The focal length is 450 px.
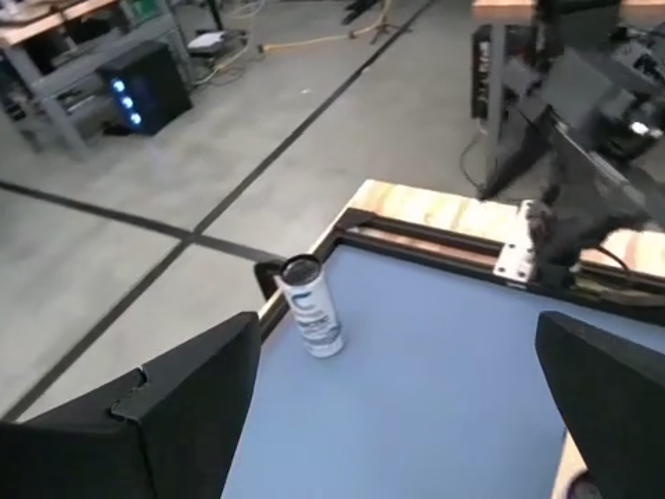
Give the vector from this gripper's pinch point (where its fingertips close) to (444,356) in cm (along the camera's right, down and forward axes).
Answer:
(13.8, 12.8, 50.1)

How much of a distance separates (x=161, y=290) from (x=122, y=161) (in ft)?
4.603

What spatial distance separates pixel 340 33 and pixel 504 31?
2720 millimetres

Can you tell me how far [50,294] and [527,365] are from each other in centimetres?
226.8

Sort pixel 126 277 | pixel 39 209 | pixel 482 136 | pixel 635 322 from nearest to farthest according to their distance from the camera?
pixel 635 322
pixel 126 277
pixel 482 136
pixel 39 209

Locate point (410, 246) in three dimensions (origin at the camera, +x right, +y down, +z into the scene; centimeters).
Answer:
(13.4, -0.6, 75.9)

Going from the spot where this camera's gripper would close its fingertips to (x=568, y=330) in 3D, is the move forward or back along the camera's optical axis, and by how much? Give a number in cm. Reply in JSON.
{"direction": "back", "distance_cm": 1.9}

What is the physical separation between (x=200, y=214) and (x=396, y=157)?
1.115 m

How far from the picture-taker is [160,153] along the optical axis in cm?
304.2

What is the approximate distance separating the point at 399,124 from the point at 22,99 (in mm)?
2595

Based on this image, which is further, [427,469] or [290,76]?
[290,76]

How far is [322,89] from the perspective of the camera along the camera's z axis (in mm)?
3299

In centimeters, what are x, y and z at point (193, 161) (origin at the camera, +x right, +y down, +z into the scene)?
(-86.9, -55.2, 286.8)

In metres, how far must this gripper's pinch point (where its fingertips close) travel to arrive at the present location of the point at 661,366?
0.054

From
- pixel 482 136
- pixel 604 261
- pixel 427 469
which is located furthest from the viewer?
pixel 482 136

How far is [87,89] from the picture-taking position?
316.9 cm

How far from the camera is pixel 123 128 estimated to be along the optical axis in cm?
336.0

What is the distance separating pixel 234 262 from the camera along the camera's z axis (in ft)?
6.874

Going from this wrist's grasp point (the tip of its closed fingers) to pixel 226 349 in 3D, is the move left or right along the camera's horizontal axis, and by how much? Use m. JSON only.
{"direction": "left", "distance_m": 0.036}

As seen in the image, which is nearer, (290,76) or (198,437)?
(198,437)

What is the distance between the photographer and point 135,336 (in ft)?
6.181

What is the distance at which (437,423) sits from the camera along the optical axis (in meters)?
0.545

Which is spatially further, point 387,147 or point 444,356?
point 387,147

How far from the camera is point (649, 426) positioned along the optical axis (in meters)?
0.068

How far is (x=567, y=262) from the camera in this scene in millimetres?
609

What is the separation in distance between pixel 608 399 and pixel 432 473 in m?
0.490

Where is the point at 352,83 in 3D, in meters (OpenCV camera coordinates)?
(0.153, -1.216, 3.294)
